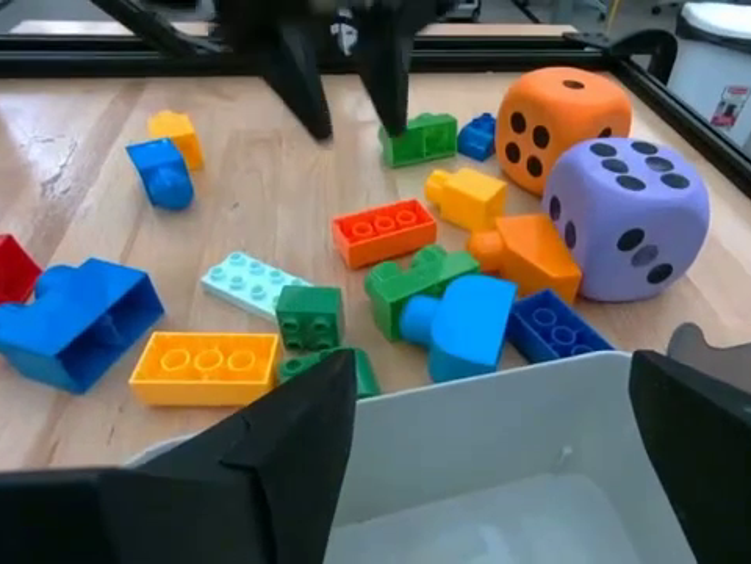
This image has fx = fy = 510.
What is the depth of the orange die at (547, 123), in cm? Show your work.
Physical size ≈ 10.6 cm
Edge pixels: (498, 157), (612, 80)
Size in the image = sqrt((612 - 498)^2 + (157 - 80)^2) = 138 px
Distance from the camera = focal length * physical size / size in the image = 510 * 10.6 / 138 = 39.2 cm
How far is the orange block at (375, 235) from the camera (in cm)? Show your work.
Physical size ≈ 6.6 cm
Edge pixels: (337, 245), (434, 220)
Size in the image = sqrt((434 - 337)^2 + (245 - 220)^2) = 100 px
Distance from the camera = focal length * physical size / size in the image = 510 * 6.6 / 100 = 33.7 cm
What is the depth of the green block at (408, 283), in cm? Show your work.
Physical size ≈ 5.7 cm
Edge pixels: (373, 314), (445, 252)
Size in the image = sqrt((445 - 373)^2 + (314 - 252)^2) = 95 px
Distance from the camera = focal length * physical size / size in the image = 510 * 5.7 / 95 = 30.6 cm
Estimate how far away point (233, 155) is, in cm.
43.0
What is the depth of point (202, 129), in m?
0.460
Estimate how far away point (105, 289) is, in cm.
26.5
